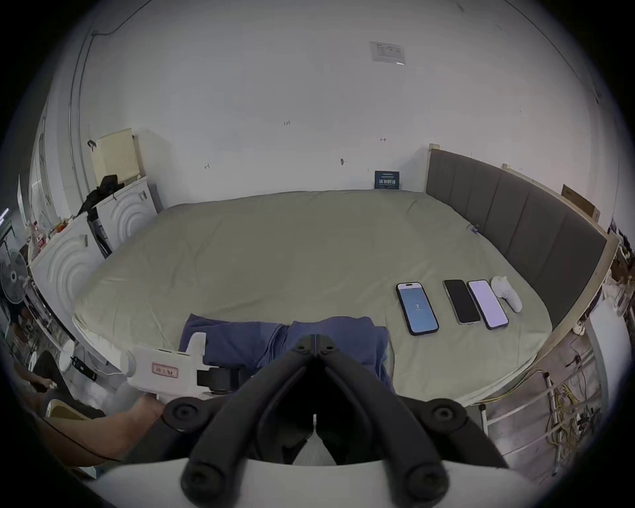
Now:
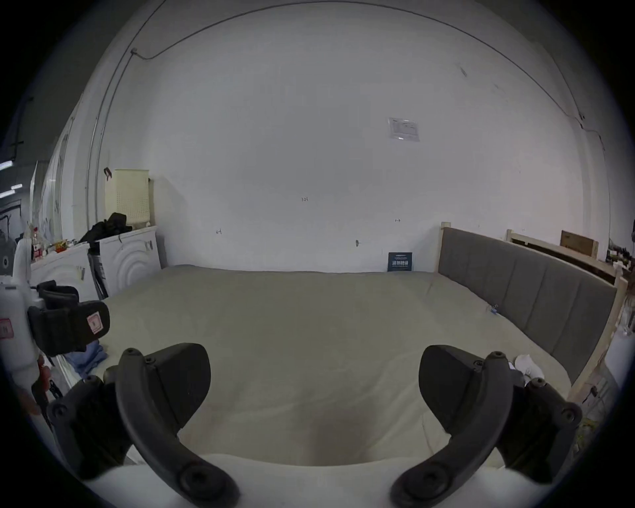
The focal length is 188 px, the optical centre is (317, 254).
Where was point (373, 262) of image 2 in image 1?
[359, 180]
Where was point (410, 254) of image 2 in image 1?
[397, 173]
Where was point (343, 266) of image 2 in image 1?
[330, 184]
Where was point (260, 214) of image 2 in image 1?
[244, 143]
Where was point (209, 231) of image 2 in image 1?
[198, 168]
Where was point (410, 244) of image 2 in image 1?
[397, 163]
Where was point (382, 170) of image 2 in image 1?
[366, 91]
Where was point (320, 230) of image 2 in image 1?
[304, 150]
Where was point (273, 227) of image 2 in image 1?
[258, 152]
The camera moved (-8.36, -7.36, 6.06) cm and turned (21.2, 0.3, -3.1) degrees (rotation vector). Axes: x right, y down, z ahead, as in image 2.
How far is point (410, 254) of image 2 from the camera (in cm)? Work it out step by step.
In image 1: (397, 173)
Lens distortion: too large to triangulate
Depth by eye ≈ 120.8 cm
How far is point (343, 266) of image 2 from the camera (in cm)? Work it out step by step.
In image 1: (330, 184)
Lens distortion: small
Corrected for the turn = (330, 184) rotated by (-21.2, -0.3, 3.1) degrees = (330, 257)
Shift in x = 330 - 343 = -13 px
Pixels from centre = 330 - 317 = 13 px
Depth = (focal length · move right - pixels from centre · move ahead) / shift = (188 · (-8.36) - 13 · 6.06) / (-13) = (-1571.68 - 78.78) / (-13) = -1650.46 / (-13) = 127.0 cm
